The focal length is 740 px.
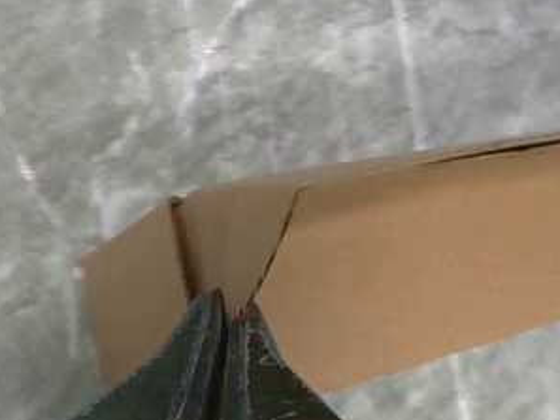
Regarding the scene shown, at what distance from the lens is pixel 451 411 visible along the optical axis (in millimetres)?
303

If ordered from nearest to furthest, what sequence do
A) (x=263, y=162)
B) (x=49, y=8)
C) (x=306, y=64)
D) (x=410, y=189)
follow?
(x=410, y=189) → (x=49, y=8) → (x=263, y=162) → (x=306, y=64)

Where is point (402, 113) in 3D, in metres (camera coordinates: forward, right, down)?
(0.325, 0.053, -0.042)

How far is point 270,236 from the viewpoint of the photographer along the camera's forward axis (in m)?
0.16

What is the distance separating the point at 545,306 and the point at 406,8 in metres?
0.18

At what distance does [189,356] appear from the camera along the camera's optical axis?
0.11 m

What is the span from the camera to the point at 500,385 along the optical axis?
0.32 meters

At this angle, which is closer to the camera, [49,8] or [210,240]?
[210,240]

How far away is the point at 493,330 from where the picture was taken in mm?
197

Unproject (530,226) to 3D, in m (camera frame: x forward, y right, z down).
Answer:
(0.205, 0.069, 0.005)

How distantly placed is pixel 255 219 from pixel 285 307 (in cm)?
2.2

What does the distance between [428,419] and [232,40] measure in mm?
170

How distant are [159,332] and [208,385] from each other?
0.326 ft

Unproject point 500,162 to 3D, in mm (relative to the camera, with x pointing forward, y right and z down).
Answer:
(202, 60, -13)

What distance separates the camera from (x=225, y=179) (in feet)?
0.90

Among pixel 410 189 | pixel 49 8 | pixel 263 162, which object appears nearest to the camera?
pixel 410 189

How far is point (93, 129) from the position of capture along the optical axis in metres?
0.25

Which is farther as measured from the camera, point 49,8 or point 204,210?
point 49,8

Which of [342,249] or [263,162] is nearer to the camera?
[342,249]

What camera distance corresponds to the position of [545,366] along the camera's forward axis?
33.6 centimetres

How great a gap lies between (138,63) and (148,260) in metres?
0.10

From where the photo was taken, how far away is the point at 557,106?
379 millimetres

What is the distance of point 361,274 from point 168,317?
1.98 inches
